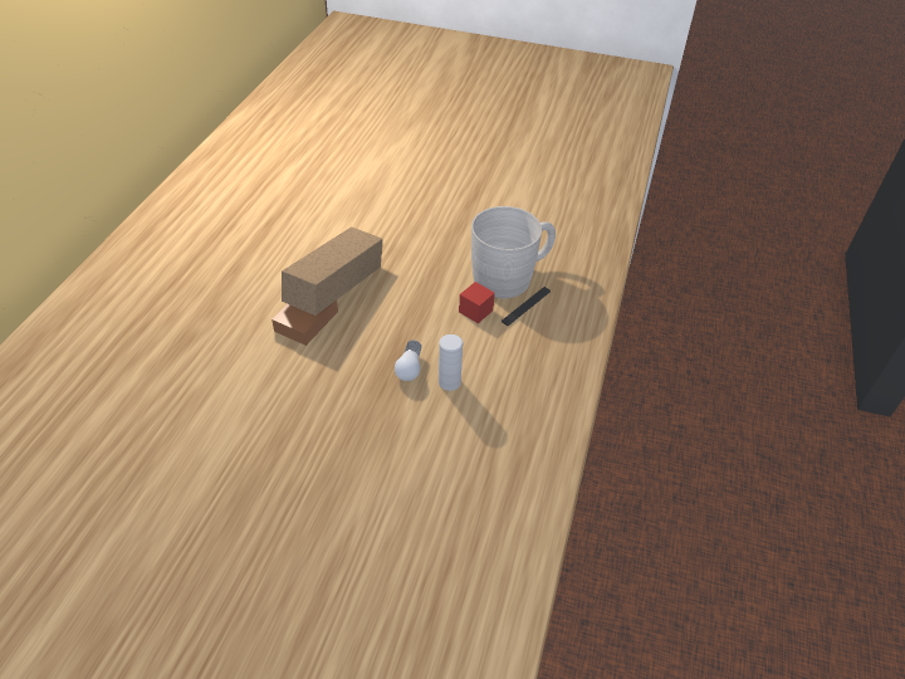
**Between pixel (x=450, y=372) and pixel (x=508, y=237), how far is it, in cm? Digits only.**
22.7

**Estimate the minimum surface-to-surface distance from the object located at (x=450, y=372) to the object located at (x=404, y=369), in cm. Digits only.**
2.0

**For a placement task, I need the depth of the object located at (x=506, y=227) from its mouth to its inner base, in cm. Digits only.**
7.6

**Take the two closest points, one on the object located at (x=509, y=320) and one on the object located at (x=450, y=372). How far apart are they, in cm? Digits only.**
9.7

